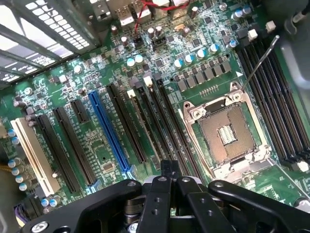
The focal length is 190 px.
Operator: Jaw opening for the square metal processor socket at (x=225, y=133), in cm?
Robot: ~7.7 cm.
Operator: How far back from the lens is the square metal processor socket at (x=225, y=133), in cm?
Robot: ~21.0 cm.
